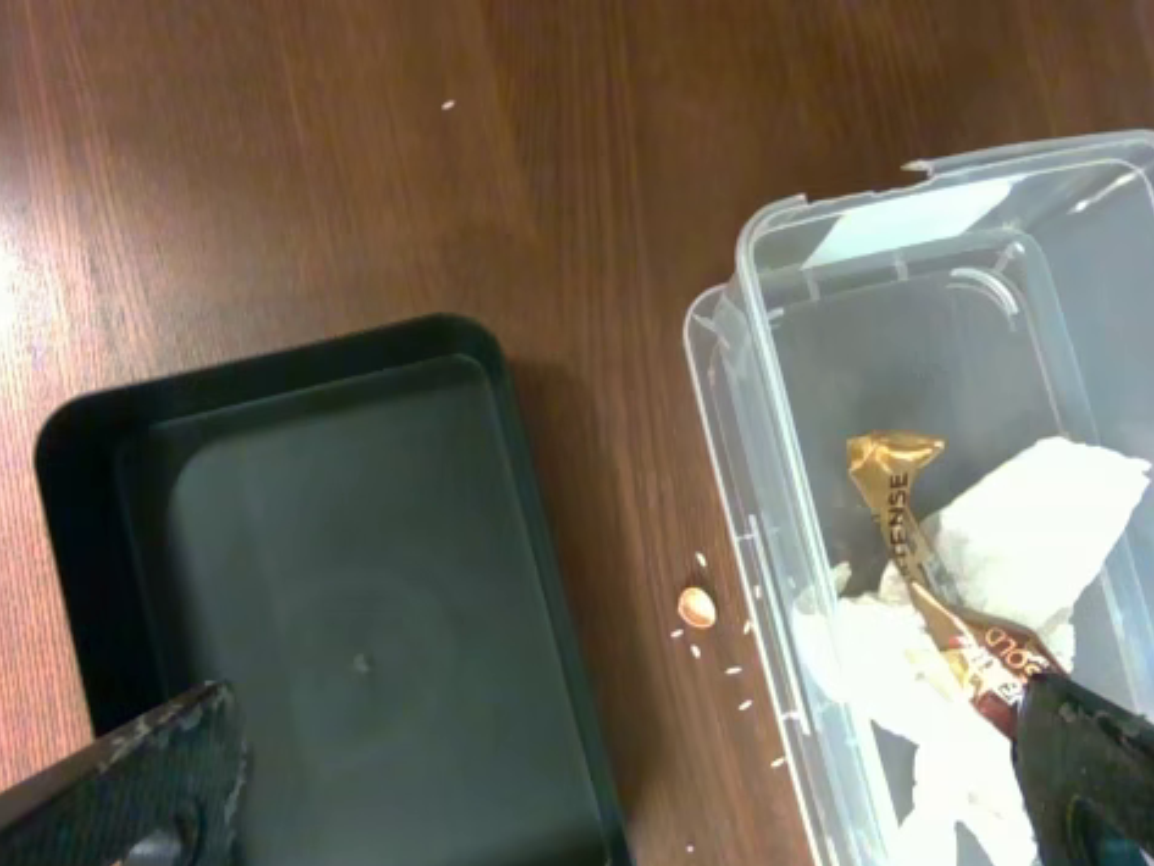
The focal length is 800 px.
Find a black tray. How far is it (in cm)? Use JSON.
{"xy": [291, 498], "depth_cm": 35.2}
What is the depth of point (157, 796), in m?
0.08
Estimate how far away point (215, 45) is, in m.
0.37
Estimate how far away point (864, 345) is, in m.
0.40
